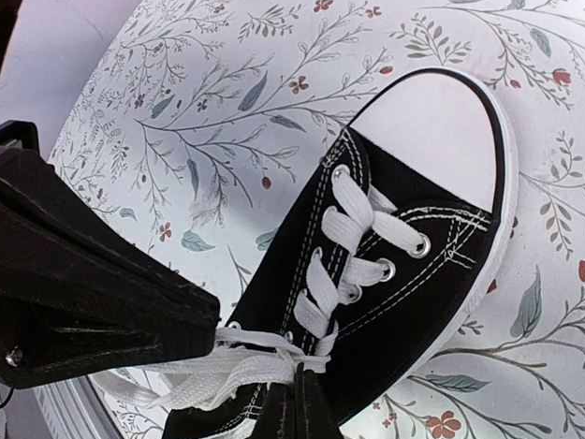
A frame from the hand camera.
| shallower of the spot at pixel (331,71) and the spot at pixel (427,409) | the spot at pixel (427,409) |
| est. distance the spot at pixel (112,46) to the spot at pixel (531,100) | 54 cm |
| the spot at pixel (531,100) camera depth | 12 cm |
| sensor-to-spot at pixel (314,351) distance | 11 cm |
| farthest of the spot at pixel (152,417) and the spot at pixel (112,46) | the spot at pixel (112,46) |
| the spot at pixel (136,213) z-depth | 25 cm |
